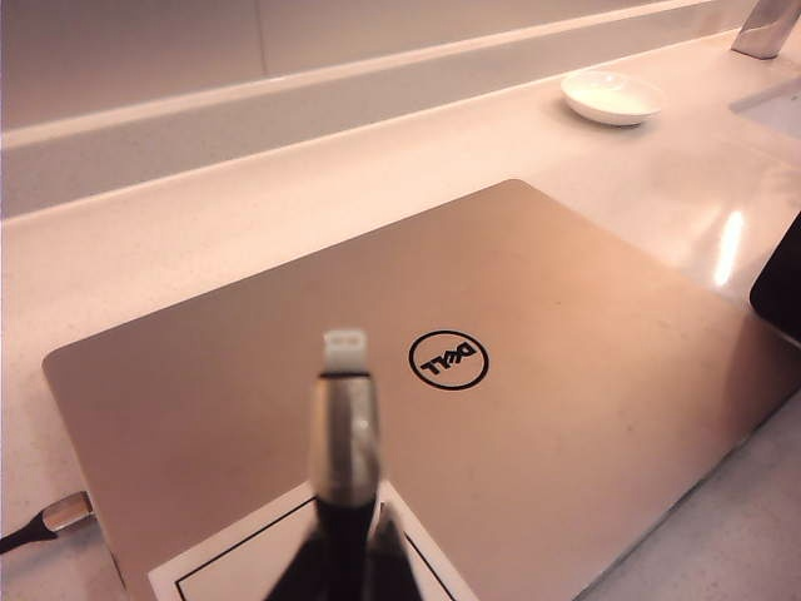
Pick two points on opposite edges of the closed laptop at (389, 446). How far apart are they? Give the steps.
Actual size ≈ 32.8 cm
Endpoints: (114, 549), (745, 313)
Size in pixels = √((745 − 114)² + (549 − 313)²) = 674 px
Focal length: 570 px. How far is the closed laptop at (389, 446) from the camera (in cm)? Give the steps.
Depth = focal length × actual size ÷ size in pixels = 570 × 32.8 ÷ 674 = 27.7 cm
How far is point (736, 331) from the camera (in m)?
0.311
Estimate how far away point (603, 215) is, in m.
0.430
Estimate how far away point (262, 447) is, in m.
0.240
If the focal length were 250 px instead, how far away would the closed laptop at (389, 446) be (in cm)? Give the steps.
Depth = focal length × actual size ÷ size in pixels = 250 × 32.8 ÷ 674 = 12.2 cm
